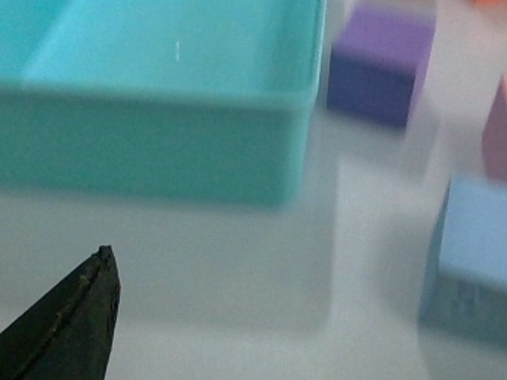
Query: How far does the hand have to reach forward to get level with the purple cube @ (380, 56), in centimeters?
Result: 27cm
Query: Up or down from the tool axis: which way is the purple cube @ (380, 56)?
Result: Down
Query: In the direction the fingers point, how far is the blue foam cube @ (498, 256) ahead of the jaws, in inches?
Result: 5in
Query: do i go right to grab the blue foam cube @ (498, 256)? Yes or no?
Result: Yes
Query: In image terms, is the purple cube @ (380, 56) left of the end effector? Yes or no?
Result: No
